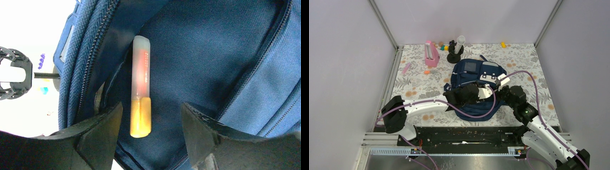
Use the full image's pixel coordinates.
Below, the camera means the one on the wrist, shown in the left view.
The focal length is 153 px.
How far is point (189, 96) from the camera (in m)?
0.15
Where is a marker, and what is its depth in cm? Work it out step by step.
Location: (140, 85)
Edge pixels: (140, 36), (140, 137)
Span in the image = 137 - 36 = 101 px
Actual span ≈ 10.6 cm
Distance = focal length × actual span / span in the image = 153 × 10.6 / 101 = 16.1 cm
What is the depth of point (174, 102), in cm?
16.2
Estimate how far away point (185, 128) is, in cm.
12.5
